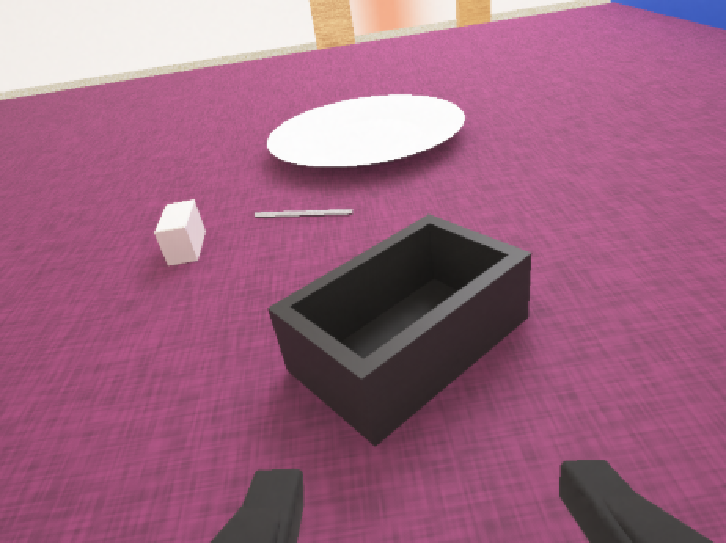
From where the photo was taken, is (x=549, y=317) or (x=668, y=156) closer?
(x=549, y=317)

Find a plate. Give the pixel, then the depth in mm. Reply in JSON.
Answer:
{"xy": [365, 131], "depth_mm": 539}

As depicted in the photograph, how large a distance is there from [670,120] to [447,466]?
1.362ft

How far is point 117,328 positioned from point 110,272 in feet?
0.245

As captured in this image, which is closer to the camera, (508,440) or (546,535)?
(546,535)

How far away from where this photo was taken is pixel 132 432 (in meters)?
0.248

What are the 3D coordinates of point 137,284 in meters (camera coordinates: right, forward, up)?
(-0.154, 0.358, -0.009)

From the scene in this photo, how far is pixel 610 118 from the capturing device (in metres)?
0.487

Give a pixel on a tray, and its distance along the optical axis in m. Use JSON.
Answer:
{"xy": [388, 306], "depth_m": 0.291}

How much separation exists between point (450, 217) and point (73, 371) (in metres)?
0.257

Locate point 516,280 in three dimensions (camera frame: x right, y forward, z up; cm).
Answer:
(7.5, 25.1, -0.4)

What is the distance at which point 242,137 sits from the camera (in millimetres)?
589

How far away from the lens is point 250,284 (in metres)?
0.338

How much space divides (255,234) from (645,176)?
0.971ft

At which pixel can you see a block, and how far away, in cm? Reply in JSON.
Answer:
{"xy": [179, 233], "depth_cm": 35.9}

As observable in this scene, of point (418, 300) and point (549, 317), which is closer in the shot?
point (549, 317)

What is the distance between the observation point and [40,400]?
276mm

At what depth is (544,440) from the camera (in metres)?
0.212

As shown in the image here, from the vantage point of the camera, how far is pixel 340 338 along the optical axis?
274 mm

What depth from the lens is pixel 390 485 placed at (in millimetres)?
205
